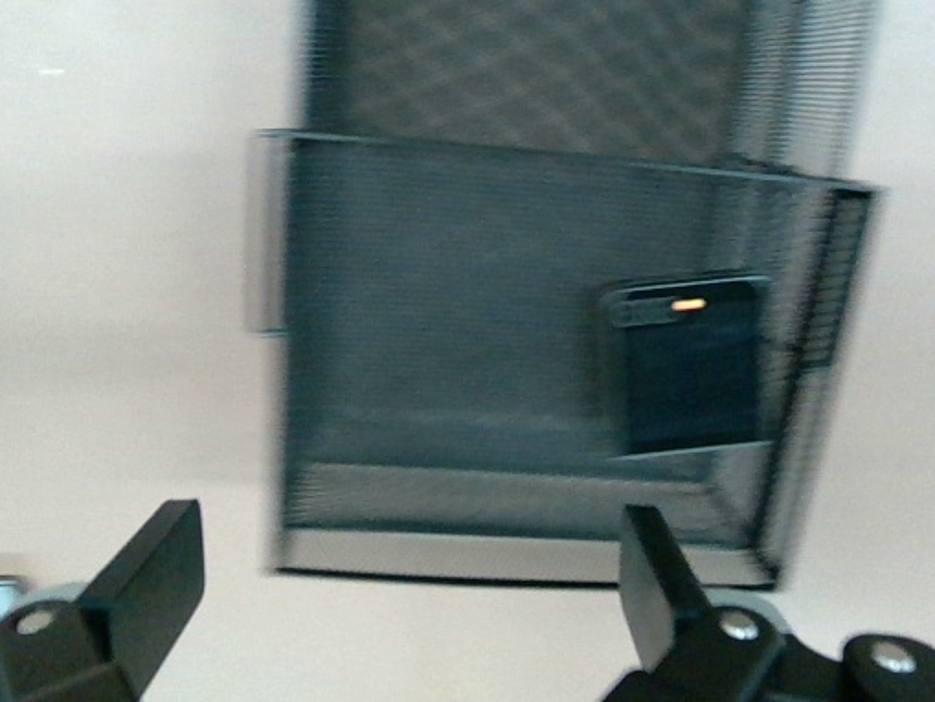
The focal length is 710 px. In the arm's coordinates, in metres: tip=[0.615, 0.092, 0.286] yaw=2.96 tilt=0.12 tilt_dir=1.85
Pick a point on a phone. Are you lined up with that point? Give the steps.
Phone: at (678, 342)
Going straight down, the gripper lands at: (419, 264)
Gap right in the picture ~ 0.115 m
Gap up in the picture ~ -0.009 m
Picture right, in the arm's axes = (cos(yaw), sin(yaw)) = (cos(2.96), sin(2.96)) = (-0.984, 0.181)
Picture up, in the arm's axes = (-sin(yaw), cos(yaw)) = (-0.181, -0.984)
Move = gap right * picture right + gap up * picture up = 0.115 * (-0.984, 0.181) + (-0.009) * (-0.181, -0.984) = (-0.112, 0.030) m
Target = tip + move = (0.615, 0.092) + (-0.112, 0.030) = (0.503, 0.122) m
Distance to move = sqrt((-0.112)**2 + 0.030**2) = 0.116 m
Lined up (within 0.02 m)? 0.116 >= 0.02, so no
